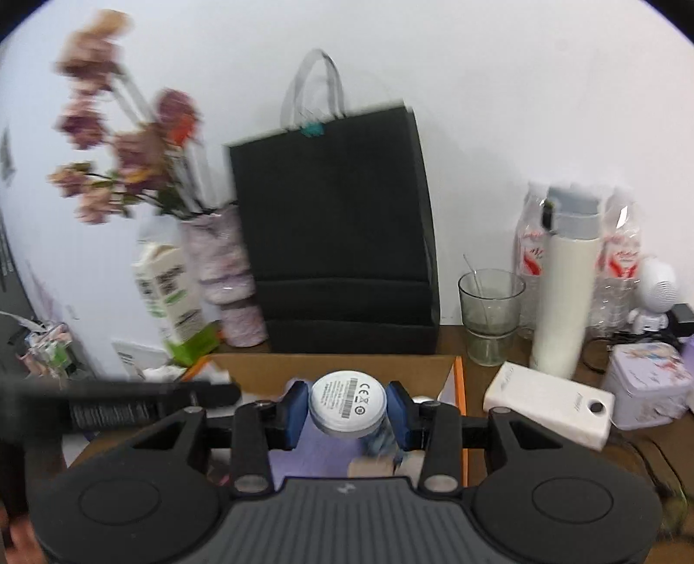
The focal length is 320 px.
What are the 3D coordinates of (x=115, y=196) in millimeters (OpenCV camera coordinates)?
(-364, -180, 381)

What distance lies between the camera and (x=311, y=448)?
296 mm

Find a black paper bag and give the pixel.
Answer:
(338,234)

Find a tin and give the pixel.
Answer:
(646,382)

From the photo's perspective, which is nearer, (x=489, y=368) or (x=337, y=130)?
(x=337, y=130)

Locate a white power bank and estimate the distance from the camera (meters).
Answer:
[551,404], 0.281 meters

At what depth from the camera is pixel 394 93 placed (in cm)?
35.5

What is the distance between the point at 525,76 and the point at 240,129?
1.418 feet

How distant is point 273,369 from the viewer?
1.265 feet

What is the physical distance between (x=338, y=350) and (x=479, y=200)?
290 millimetres

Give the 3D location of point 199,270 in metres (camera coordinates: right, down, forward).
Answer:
(-0.236, -0.066, 0.469)

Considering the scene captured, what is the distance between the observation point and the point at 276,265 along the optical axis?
430 mm

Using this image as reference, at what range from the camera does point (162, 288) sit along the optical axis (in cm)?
45.3

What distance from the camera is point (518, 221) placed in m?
0.392

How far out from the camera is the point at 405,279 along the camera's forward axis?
0.372 m

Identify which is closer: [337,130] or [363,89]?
[337,130]

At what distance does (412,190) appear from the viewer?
0.312 metres

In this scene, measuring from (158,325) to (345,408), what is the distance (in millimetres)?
501

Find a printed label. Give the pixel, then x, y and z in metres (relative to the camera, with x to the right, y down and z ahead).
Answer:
(348, 401), at (0.000, 0.037, 0.130)

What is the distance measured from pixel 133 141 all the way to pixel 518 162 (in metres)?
0.491

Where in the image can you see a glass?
(490, 313)

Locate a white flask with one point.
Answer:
(564, 286)

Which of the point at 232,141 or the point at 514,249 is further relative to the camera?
the point at 232,141
